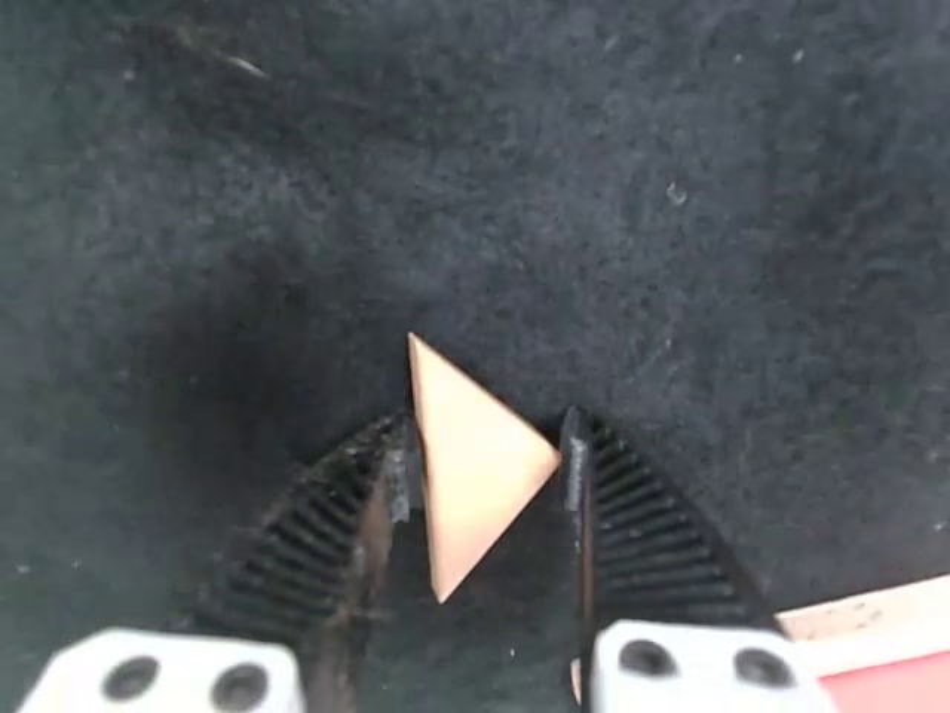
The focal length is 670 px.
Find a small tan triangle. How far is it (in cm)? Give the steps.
Location: (490, 461)
Edge pixels: (426, 468), (558, 455)
Span in the image = √((558 - 426)² + (468 - 455)²) = 133 px
True span ≈ 2.4 cm
Depth = focal length · true span / span in the image = 670 · 2.4 / 133 = 12.1 cm
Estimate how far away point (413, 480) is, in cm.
12.3
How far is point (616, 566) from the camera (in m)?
0.091
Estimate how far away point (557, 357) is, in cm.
12.1
